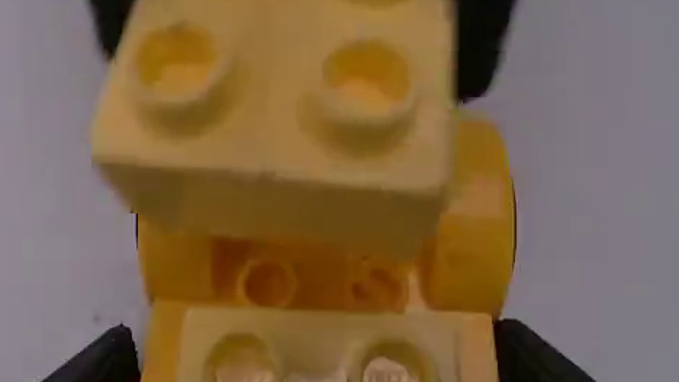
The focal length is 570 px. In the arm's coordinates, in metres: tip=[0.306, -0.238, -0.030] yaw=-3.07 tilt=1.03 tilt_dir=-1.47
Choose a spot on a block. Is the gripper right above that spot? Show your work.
Block: at (273, 100)
Spot straight below the gripper: (315, 355)
Gap right in the image ≈ 0.000 m
Gap up in the image ≈ 0.008 m
Image right, in the arm's axes = (cos(yaw), sin(yaw)) = (cos(-3.07), sin(-3.07)) = (-0.997, -0.072)
Image up, in the arm's axes = (-sin(yaw), cos(yaw)) = (0.072, -0.997)
Move = gap right × image right + gap up × image up = 0.000 × (-0.997, -0.072) + 0.008 × (0.072, -0.997) = (0.001, -0.008) m
Goal = tip + move = (0.306, -0.238) + (0.001, -0.008) = (0.307, -0.246) m
Distance to move = √(0.001² + (-0.008)²) = 0.008 m
Lined up (within 0.02 m)? 0.008 < 0.02, so yes
